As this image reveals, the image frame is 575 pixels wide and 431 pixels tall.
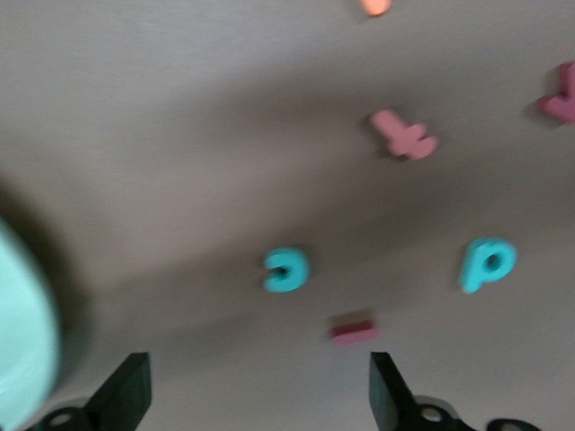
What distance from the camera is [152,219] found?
0.197 meters

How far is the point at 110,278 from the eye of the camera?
0.208m

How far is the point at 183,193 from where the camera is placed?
19.3 centimetres

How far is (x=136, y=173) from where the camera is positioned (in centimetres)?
18.8

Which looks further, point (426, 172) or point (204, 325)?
point (204, 325)

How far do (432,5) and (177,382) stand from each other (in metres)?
0.254

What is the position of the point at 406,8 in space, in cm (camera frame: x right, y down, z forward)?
(5.3, -9.3, 16.7)

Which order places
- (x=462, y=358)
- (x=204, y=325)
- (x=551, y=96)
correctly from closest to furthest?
1. (x=551, y=96)
2. (x=204, y=325)
3. (x=462, y=358)

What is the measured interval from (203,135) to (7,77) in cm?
9.1

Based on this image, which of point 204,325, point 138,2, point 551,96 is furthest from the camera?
point 204,325

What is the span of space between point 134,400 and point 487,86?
0.205m

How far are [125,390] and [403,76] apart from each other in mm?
175

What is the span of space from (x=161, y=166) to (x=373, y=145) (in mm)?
107

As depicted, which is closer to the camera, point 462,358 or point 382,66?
point 382,66

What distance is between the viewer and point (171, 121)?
18.0 cm

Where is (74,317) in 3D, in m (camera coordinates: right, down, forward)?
(-0.125, 0.060, 0.216)

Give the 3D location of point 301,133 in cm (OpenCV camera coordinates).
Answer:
(0.7, -4.0, 18.5)

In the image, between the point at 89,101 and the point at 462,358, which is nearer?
the point at 89,101

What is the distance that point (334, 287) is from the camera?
0.720 ft

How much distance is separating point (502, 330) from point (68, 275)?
265mm

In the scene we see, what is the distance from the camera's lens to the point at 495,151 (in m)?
0.193

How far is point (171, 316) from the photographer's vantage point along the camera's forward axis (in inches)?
8.69

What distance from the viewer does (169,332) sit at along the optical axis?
225 millimetres
